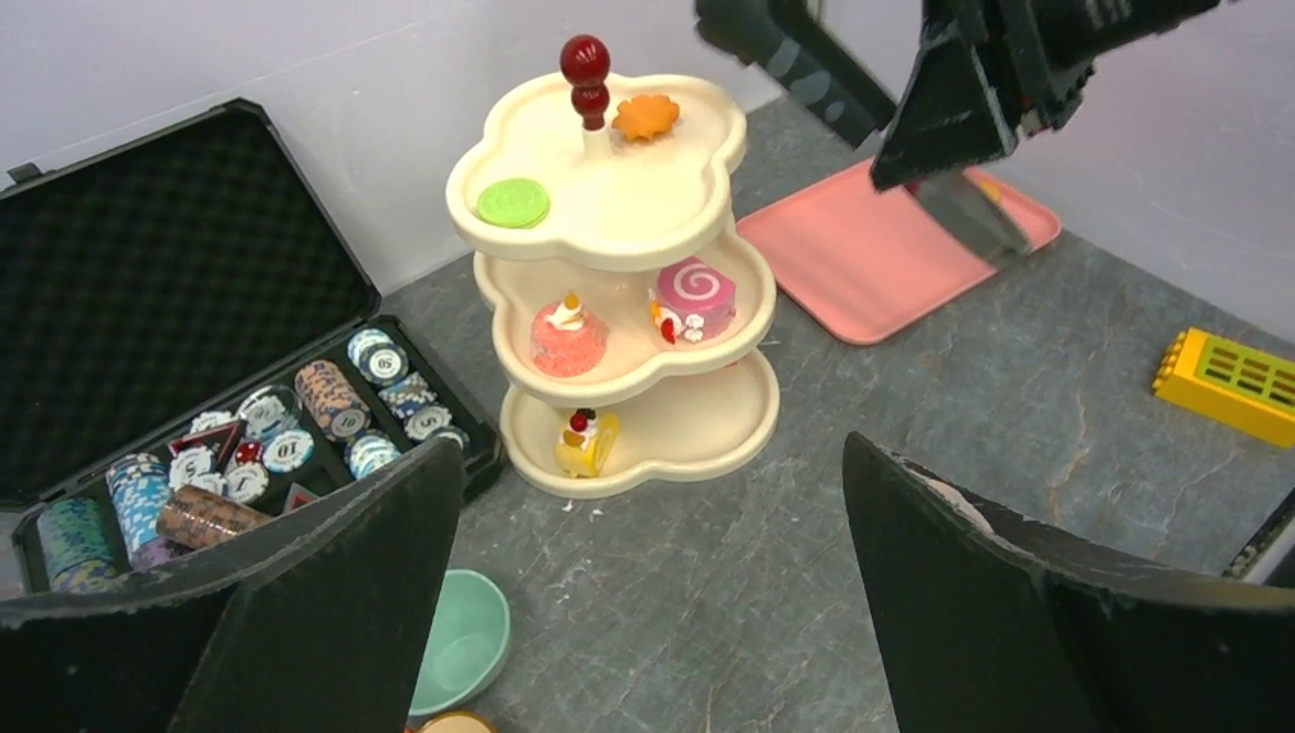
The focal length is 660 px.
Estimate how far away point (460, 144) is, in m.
0.710
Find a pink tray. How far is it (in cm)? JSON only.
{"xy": [869, 266], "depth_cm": 69.3}
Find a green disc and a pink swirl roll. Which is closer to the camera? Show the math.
Green disc: pixel (510, 205), depth ≈ 40.7 cm
Pink swirl roll: pixel (694, 289), depth ≈ 47.1 cm
Depths: 40.7 < 47.1
Closer to the camera: green disc
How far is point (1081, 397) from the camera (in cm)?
57.3
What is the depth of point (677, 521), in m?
0.529
